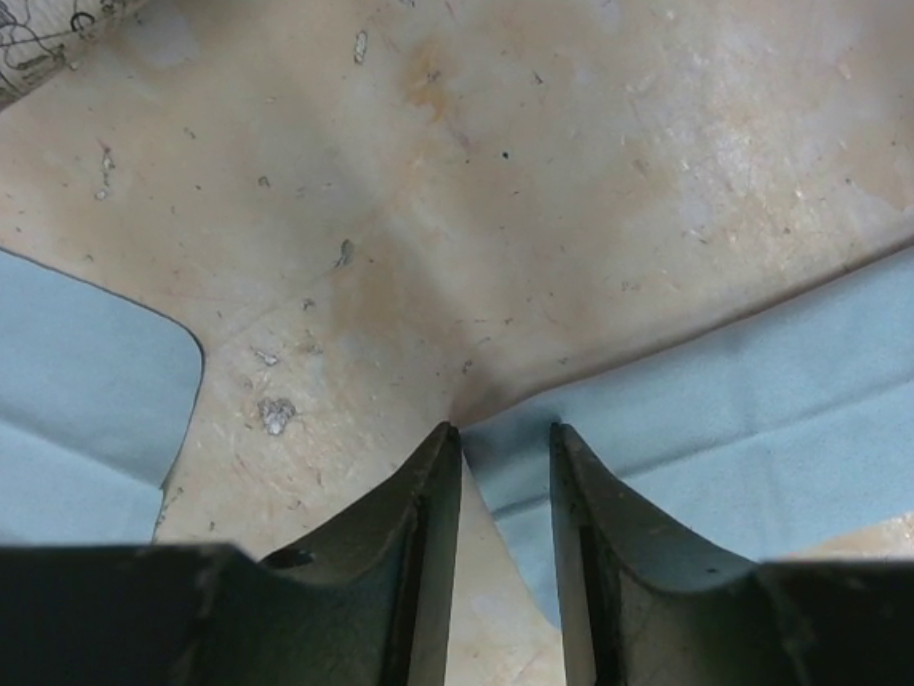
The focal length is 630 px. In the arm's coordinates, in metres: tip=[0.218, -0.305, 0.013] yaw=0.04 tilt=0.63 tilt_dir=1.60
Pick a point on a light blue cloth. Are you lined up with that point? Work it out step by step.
Light blue cloth: pixel (836, 411)
Where the gripper would land if lowered straight down: (506, 437)
Gap right in the picture ~ 0.080 m
Gap up in the picture ~ 0.005 m
Picture right, in the arm's axes = (cos(yaw), sin(yaw)) = (cos(0.04), sin(0.04)) = (0.999, 0.040)
Picture up, in the arm's axes = (-sin(yaw), cos(yaw)) = (-0.040, 0.999)
Move = gap right * picture right + gap up * picture up = 0.080 * (0.999, 0.040) + 0.005 * (-0.040, 0.999) = (0.080, 0.008) m
Goal = tip + move = (0.218, -0.305) + (0.080, 0.008) = (0.298, -0.297) m
Length of the move = sqrt(0.080**2 + 0.008**2) = 0.080 m
Lined up (within 0.02 m)? 0.080 >= 0.02, so no
